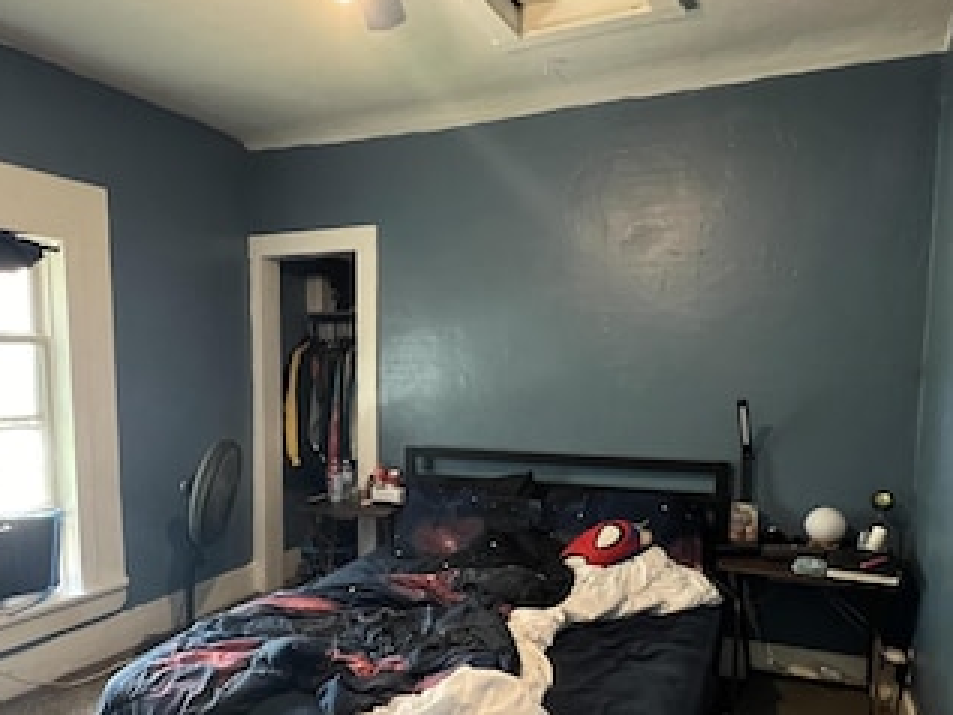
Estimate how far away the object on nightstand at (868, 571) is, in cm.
273.2
